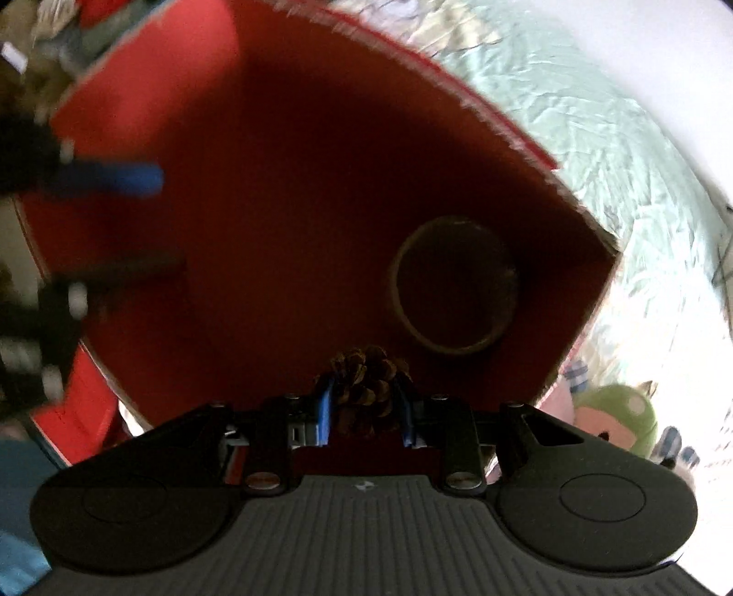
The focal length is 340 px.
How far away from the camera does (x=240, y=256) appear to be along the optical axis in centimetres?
24.1

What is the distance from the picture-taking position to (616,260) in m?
0.124

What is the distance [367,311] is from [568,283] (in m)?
0.135

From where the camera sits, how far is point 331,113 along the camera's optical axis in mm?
204

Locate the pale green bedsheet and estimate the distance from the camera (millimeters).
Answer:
(595, 137), 285 millimeters

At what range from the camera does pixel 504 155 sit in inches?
5.23

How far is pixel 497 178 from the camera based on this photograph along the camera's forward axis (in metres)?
0.149

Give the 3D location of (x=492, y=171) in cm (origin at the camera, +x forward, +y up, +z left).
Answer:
(14.8, 6.0, -6.0)

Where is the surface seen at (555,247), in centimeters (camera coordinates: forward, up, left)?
(15.5, 2.5, -9.7)

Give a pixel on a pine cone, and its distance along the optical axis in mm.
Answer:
(366, 380), 131 mm

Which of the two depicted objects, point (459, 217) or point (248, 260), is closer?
point (459, 217)

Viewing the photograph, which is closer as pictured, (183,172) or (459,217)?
(459,217)

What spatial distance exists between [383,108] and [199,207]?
0.543 feet

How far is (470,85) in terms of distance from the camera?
0.914ft

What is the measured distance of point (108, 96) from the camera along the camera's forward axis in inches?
5.50

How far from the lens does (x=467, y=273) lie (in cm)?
21.9

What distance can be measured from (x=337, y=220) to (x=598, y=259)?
0.179 m

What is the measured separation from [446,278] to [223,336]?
162mm

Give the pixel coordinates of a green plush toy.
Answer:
(618, 415)

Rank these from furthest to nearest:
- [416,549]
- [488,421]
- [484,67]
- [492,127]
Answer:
[484,67] → [492,127] → [488,421] → [416,549]
